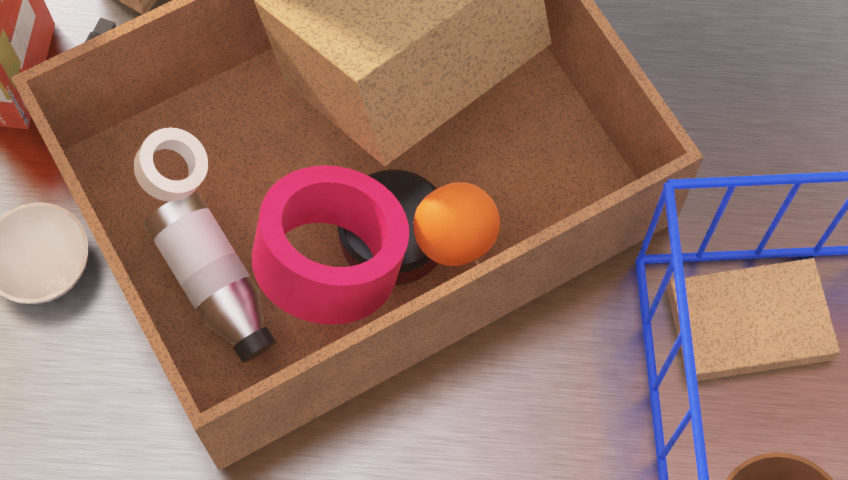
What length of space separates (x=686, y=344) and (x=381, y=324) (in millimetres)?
203

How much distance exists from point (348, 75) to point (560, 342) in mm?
267

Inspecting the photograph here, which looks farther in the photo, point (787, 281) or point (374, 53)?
point (787, 281)

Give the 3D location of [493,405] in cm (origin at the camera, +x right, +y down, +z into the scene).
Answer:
(5.2, 12.3, 108.7)

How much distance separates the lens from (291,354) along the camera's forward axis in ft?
3.603

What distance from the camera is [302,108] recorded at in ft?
3.854

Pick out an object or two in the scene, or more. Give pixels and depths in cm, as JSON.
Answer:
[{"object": "bowl", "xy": [40, 252], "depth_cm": 112.8}]

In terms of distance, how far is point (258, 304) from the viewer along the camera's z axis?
1.080 meters

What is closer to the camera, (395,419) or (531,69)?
(395,419)

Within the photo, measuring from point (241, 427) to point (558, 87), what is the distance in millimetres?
387

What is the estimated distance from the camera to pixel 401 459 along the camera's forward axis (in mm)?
1071

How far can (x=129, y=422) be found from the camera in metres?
1.082

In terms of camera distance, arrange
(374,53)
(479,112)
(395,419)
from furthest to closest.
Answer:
(479,112)
(395,419)
(374,53)

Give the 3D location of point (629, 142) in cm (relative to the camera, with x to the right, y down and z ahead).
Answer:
(15.9, -7.5, 112.7)

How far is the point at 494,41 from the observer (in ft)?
3.489

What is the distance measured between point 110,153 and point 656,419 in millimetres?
474

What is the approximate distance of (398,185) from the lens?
1.111 metres

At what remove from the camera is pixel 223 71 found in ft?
3.892
